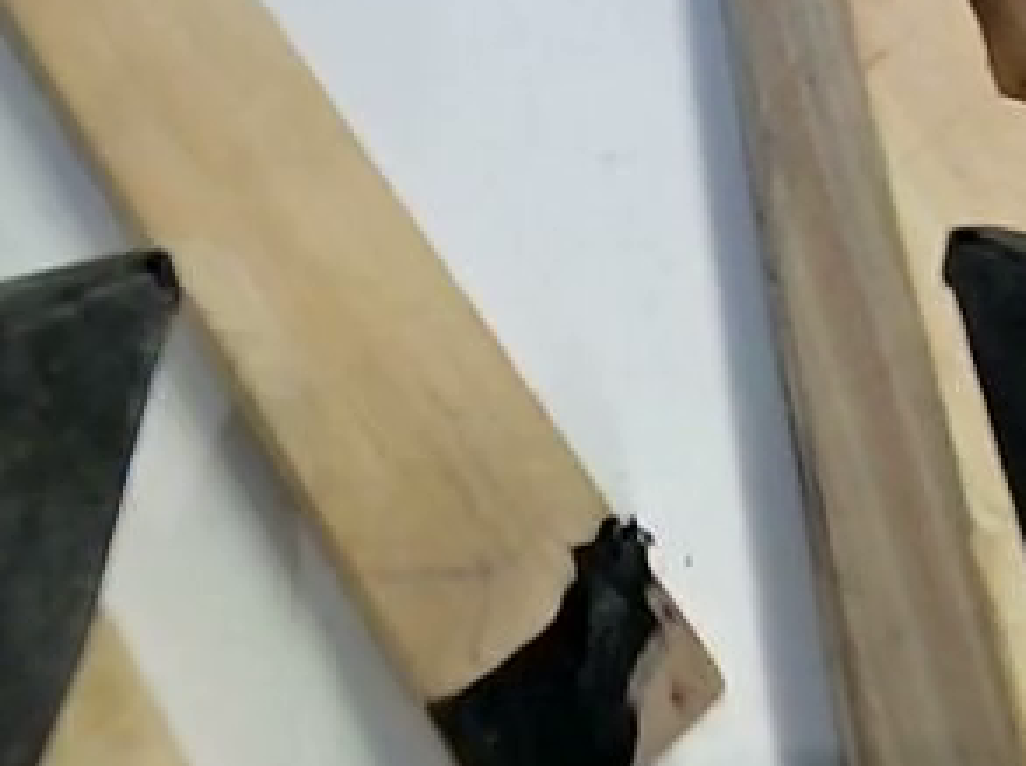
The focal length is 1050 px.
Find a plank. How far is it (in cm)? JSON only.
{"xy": [453, 505], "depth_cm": 11.8}
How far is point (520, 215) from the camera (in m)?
0.154
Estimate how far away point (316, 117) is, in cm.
14.1
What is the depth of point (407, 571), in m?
0.113
